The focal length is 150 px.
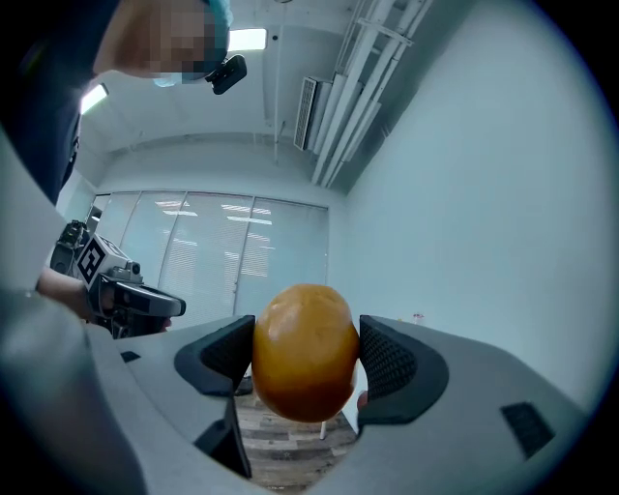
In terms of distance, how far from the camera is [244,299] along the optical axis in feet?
5.48

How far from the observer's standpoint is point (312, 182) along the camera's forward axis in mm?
2330

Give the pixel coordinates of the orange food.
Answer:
[304,349]

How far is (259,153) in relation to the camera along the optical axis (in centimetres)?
236.8

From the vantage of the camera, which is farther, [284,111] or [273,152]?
[273,152]

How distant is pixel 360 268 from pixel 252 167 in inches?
91.39

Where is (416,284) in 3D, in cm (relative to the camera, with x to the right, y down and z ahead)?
(71.8, 26.5, 84.2)

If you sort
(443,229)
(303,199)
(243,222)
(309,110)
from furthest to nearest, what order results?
(303,199) > (243,222) > (309,110) > (443,229)

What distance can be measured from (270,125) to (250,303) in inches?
107.44

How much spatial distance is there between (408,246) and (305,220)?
146.7 cm

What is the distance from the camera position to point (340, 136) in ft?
4.98

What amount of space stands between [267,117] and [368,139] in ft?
5.33

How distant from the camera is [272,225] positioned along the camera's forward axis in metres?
2.02

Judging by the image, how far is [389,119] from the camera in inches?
48.01

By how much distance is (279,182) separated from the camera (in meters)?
2.25

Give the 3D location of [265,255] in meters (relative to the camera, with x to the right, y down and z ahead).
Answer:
(-0.587, 0.135, 1.882)

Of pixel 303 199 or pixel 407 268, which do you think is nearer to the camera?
pixel 407 268

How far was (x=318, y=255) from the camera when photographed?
2015mm
